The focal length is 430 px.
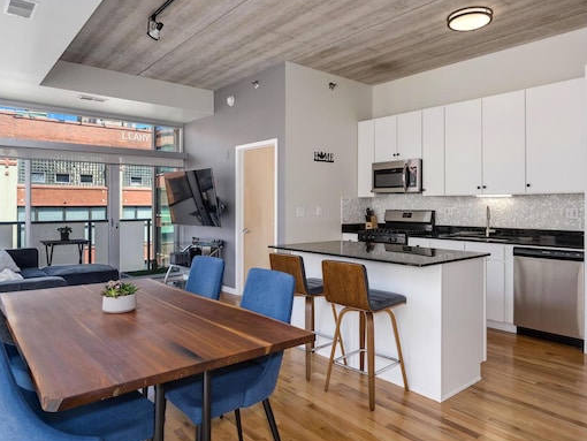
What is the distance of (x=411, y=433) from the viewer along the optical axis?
244cm

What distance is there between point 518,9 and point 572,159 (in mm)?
1465

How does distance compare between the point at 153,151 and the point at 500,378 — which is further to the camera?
the point at 153,151

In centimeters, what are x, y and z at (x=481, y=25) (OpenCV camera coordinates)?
(168, -174, 369)

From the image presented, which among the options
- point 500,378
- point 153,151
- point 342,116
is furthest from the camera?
point 153,151

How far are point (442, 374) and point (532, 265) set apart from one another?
6.05ft

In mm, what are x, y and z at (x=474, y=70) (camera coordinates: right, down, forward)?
(2167, -1789, 4975)

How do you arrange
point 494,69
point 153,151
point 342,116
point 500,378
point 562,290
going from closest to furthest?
point 500,378
point 562,290
point 494,69
point 342,116
point 153,151

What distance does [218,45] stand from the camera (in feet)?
15.4

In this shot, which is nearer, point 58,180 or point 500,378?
point 500,378

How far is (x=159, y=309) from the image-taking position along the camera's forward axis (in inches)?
89.5

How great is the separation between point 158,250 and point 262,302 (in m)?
5.42

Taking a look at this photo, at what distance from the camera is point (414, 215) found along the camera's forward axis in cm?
556

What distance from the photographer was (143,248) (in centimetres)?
725

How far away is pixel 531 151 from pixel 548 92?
0.58 metres

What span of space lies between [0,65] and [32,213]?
8.04 ft

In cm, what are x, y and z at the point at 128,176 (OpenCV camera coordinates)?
(-264, -71, 699)

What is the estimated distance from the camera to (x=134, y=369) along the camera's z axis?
144cm

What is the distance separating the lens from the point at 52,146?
603 centimetres

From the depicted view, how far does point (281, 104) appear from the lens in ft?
17.1

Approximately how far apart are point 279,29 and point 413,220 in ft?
9.50

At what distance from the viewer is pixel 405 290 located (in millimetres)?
3054

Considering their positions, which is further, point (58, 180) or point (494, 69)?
point (58, 180)
